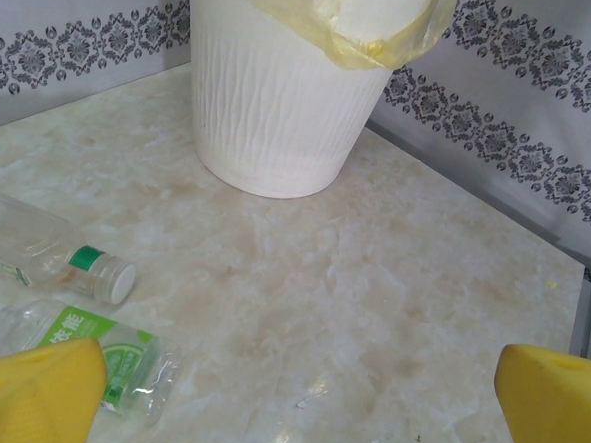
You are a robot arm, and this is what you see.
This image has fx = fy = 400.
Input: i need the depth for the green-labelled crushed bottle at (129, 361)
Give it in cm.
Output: approx. 29.1 centimetres
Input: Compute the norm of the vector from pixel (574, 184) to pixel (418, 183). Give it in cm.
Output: approx. 22.2 centimetres
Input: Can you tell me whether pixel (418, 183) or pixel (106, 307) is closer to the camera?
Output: pixel (106, 307)
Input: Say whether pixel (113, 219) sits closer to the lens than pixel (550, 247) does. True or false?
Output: true
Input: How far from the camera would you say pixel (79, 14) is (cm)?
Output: approx. 48.2 centimetres
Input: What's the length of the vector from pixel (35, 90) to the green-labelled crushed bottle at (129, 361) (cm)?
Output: approx. 39.7 centimetres
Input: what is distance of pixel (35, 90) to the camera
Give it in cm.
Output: approx. 49.5 centimetres
